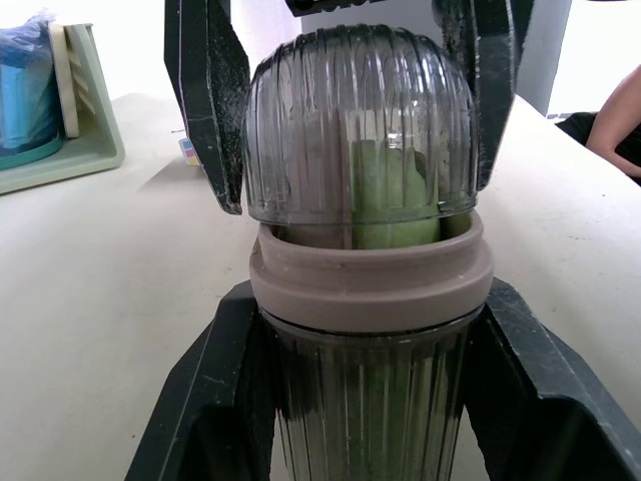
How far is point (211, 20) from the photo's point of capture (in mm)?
79

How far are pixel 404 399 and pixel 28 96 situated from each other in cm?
47.3

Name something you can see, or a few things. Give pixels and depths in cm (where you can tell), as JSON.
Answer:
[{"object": "domed lid", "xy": [359, 129]}, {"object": "green soap bar", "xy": [390, 190], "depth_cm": 5.9}]

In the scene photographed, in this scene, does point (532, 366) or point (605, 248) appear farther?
point (605, 248)

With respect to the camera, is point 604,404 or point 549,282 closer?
point 604,404

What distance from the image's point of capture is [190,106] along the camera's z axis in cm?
7.6

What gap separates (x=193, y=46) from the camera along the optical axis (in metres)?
0.076

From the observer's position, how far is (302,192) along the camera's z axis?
0.061 m

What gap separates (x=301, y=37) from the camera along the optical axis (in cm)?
6.5

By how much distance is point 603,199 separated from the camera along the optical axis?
9.89 inches

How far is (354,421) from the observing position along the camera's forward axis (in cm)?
6.8

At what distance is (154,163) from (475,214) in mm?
398

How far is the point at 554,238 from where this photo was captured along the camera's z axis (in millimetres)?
217

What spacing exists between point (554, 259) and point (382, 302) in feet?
0.600

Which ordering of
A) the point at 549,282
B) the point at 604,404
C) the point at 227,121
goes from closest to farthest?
the point at 604,404 < the point at 227,121 < the point at 549,282

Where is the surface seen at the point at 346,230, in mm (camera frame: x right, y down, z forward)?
(4, -2, 61)

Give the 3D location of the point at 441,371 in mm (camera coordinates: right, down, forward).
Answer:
(20, 22, 65)
